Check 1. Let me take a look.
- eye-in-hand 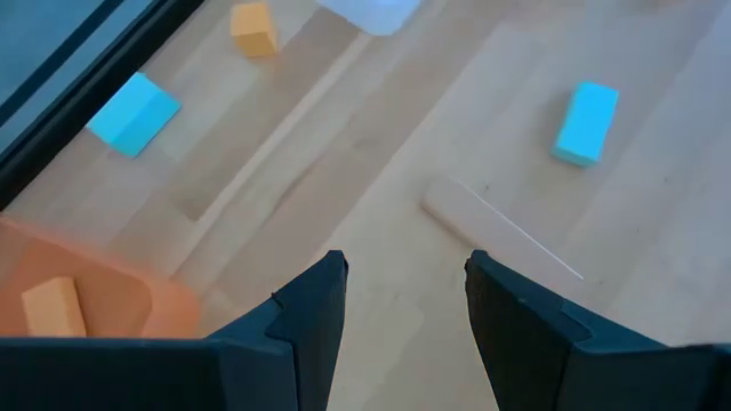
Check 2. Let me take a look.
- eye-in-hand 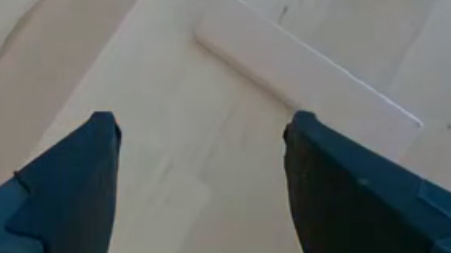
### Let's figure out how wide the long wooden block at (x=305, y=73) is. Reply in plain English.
The real width of the long wooden block at (x=305, y=73) is roughly 1.3 in.

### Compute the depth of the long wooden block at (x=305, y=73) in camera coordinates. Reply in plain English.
As far as I can tell, the long wooden block at (x=305, y=73) is 10.8 in from the camera.

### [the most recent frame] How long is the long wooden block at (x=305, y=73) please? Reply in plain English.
The maximum extent of the long wooden block at (x=305, y=73) is roughly 5.2 in.

